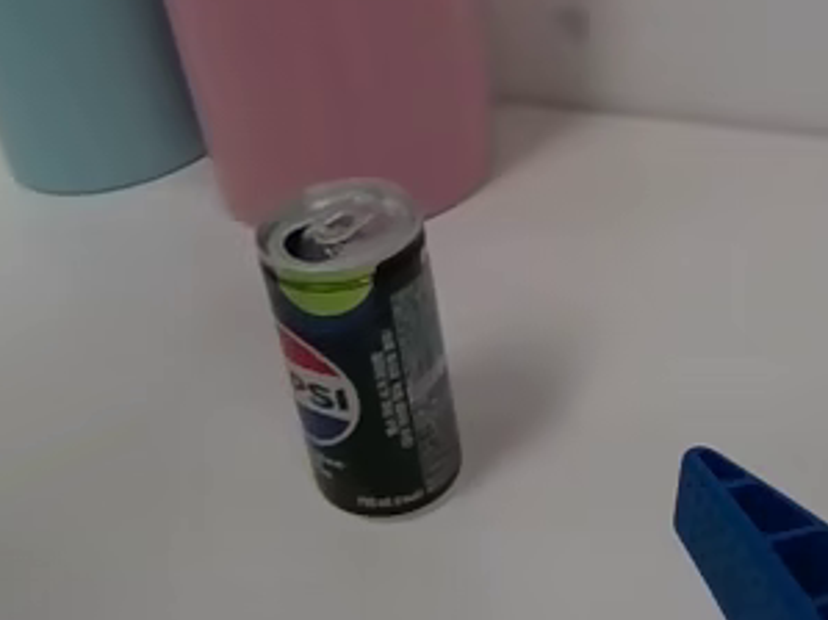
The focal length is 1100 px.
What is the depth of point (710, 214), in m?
0.476
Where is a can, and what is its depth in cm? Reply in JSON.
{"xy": [358, 358], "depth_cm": 32.9}
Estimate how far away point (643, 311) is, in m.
0.428
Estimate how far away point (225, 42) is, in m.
0.491
